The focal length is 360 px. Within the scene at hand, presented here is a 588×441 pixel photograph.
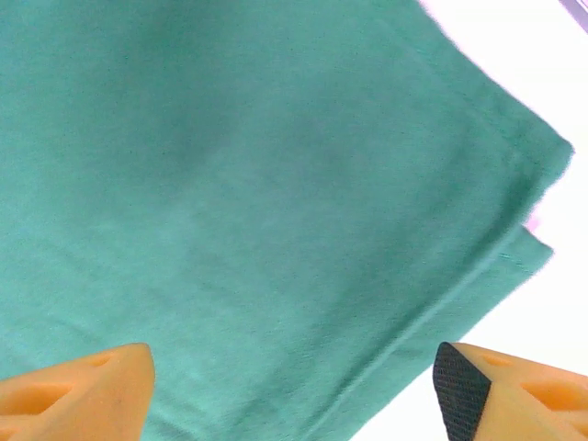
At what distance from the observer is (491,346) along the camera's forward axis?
0.160 meters

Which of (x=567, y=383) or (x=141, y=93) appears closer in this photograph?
(x=567, y=383)

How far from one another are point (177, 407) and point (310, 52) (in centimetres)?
16.8

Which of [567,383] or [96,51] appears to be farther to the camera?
[96,51]

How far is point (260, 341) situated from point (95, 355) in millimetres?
89

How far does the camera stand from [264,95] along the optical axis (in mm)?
145

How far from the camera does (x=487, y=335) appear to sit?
159mm

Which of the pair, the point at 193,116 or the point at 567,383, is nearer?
the point at 567,383

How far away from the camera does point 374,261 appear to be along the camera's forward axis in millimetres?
154

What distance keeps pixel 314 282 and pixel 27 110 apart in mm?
141

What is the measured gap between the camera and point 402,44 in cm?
14.0

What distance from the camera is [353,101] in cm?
14.4

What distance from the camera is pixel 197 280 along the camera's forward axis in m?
0.158

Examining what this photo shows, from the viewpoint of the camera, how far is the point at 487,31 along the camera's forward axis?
0.458 feet

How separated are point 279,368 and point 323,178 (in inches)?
3.46

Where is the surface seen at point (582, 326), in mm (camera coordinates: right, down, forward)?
(127, 45, 158)

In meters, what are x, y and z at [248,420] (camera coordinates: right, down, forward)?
(-0.021, 0.092, 0.169)

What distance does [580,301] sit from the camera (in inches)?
6.13

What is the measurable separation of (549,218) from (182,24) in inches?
6.69

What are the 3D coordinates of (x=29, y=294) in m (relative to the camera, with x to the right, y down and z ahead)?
(-0.121, 0.032, 0.163)

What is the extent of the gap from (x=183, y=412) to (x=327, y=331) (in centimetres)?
8.0
